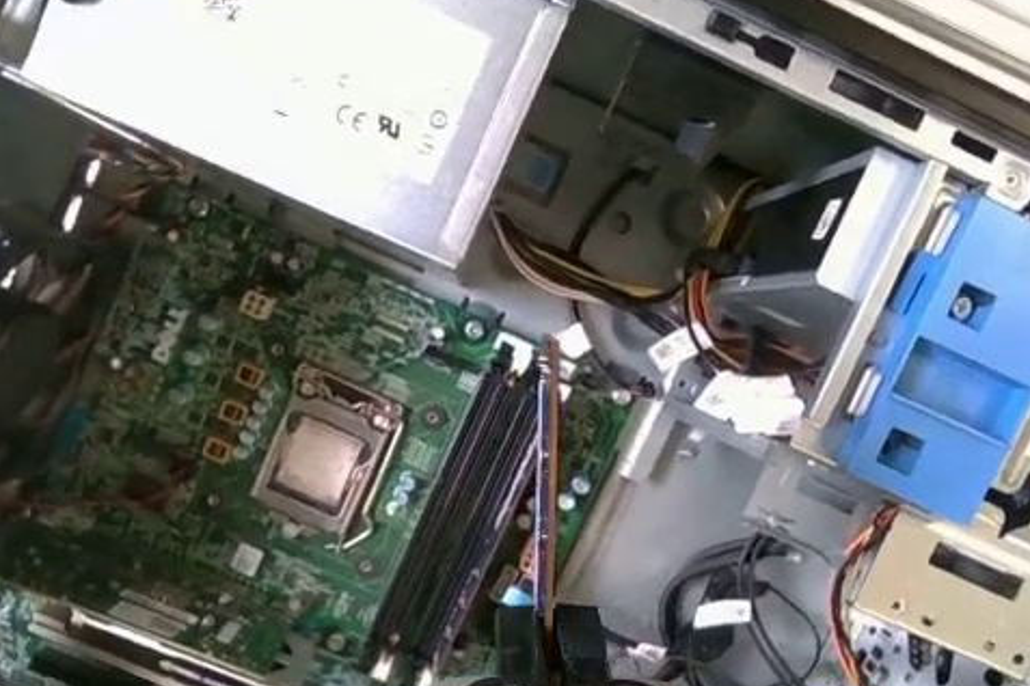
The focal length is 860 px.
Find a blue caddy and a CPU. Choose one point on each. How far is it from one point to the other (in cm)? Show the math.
Blue caddy: at (966, 346), depth ≈ 22.8 cm
CPU: at (318, 462), depth ≈ 38.0 cm
Offset in the image plane ≈ 20.7 cm
Depth offset = 38.0 - 22.8 = 15.2 cm
Distance = √(offset in the image plane² + depth offset²) = √(20.7² + 15.2²) = 25.7 cm
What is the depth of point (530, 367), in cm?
37.3
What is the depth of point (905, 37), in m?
0.210
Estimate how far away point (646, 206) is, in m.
0.383
